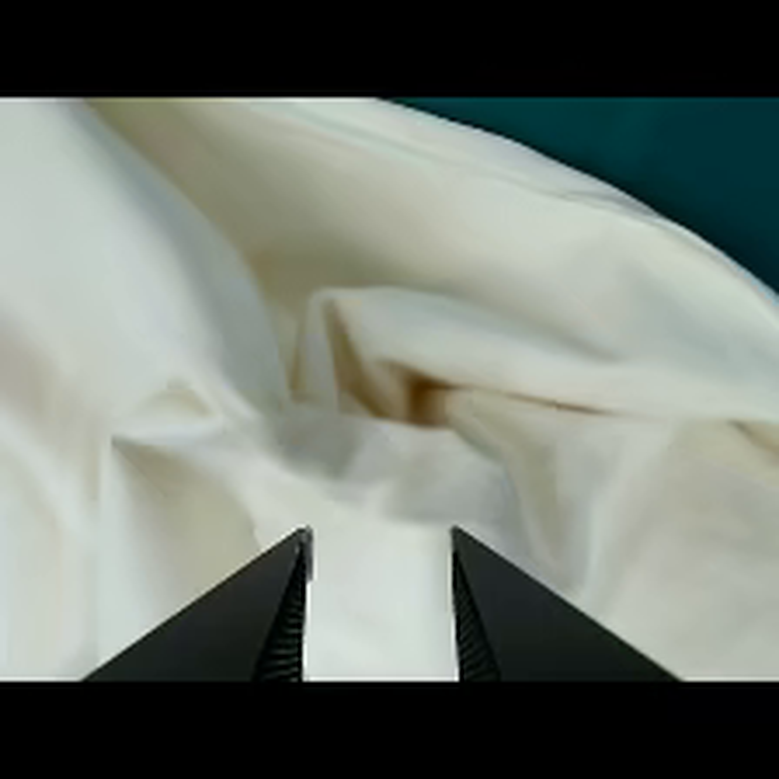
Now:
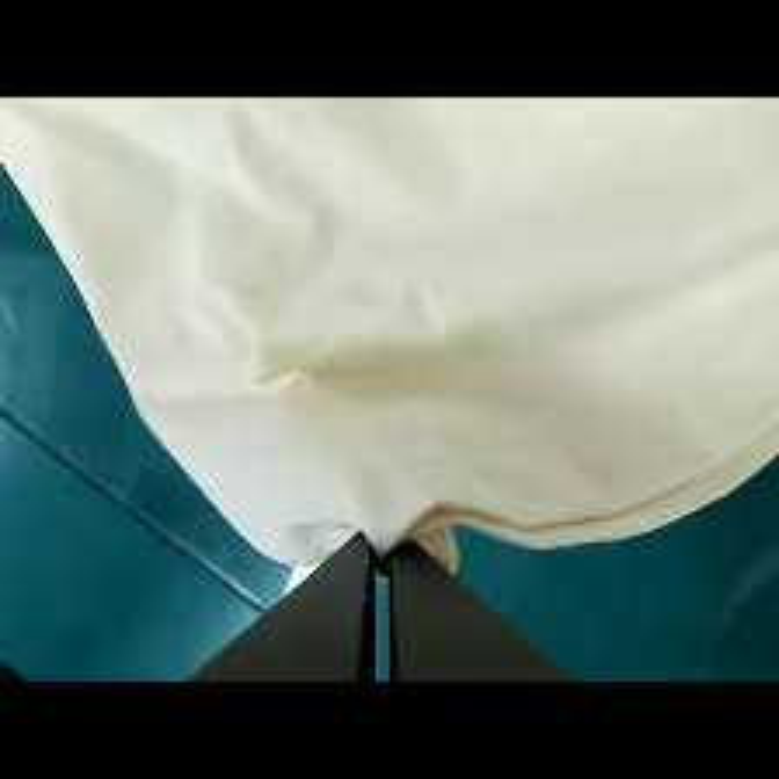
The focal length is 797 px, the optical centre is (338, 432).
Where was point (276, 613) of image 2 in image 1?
on the gripper
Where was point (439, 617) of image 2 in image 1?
on the gripper
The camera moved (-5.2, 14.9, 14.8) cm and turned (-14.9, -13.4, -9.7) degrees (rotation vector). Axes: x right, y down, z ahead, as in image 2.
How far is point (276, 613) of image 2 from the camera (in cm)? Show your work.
In image 1: it moves with the camera, so can't triangulate
Estimated depth ~ 12.1 cm
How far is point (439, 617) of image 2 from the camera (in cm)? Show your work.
In image 1: it moves with the camera, so can't triangulate
Estimated depth ~ 12.4 cm
